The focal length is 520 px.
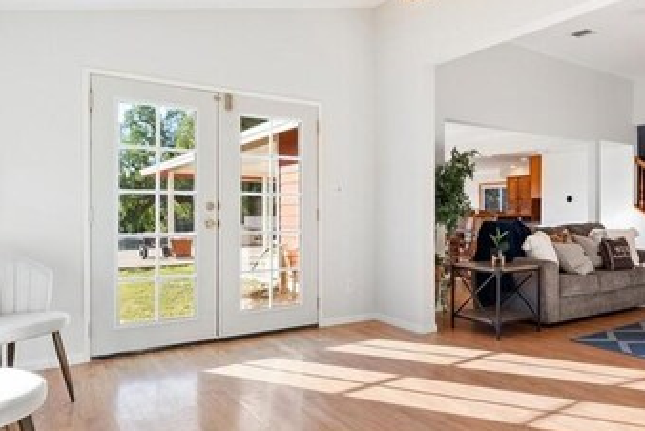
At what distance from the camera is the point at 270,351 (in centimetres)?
410

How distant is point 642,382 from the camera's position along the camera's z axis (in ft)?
10.0

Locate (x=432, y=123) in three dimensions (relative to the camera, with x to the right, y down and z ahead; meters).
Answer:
(0.99, -0.81, 4.50)

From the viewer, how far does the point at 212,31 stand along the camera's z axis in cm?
436

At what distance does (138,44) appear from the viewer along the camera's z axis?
13.4ft

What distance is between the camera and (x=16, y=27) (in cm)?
375

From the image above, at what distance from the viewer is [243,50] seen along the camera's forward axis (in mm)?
4485

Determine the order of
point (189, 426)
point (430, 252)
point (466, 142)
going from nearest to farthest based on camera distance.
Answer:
point (189, 426), point (430, 252), point (466, 142)

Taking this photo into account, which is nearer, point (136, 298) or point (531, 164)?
point (136, 298)

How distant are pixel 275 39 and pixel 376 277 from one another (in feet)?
7.84

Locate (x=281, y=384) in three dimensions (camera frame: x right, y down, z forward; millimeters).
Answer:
(-236, 1061, 3320)

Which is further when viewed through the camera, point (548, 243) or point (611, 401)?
point (548, 243)

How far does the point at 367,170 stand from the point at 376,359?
1970mm

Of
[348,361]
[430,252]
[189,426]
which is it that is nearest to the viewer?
[189,426]

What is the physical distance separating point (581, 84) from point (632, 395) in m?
5.05

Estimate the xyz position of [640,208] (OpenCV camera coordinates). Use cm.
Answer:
(454, -9, 695)

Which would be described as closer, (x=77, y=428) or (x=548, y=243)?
(x=77, y=428)

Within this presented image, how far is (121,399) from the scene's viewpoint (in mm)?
3164

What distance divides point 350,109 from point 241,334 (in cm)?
228

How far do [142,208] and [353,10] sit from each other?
266 centimetres

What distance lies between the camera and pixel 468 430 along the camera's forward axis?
2.51m

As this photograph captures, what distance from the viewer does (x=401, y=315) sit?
4724 millimetres

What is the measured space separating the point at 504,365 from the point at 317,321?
1.86 metres
